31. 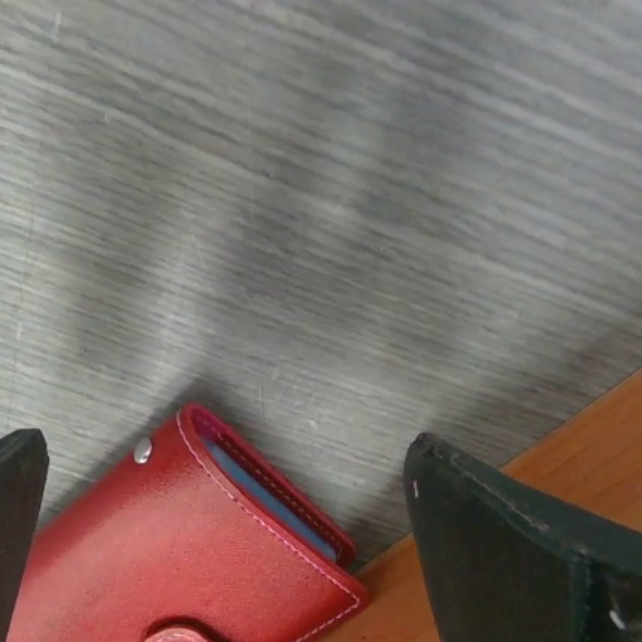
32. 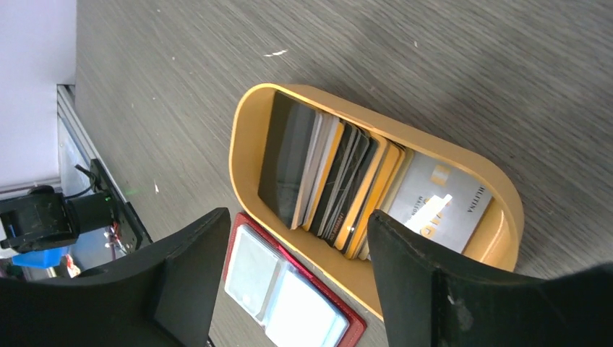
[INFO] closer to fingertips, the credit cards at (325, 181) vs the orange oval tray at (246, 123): credit cards
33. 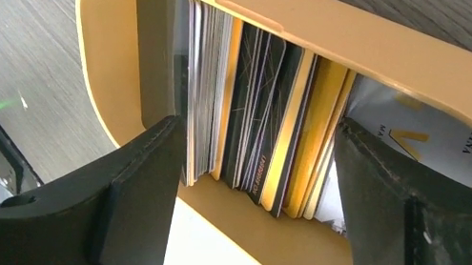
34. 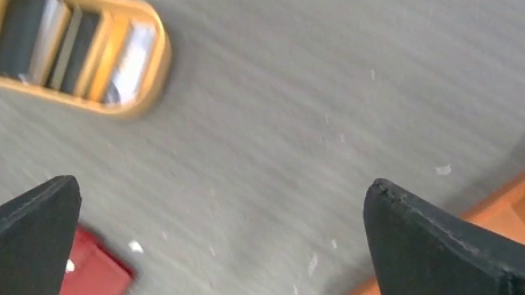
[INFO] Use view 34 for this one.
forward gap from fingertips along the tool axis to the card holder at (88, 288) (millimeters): 81
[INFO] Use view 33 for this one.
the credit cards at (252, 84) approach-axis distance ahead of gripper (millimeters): 14
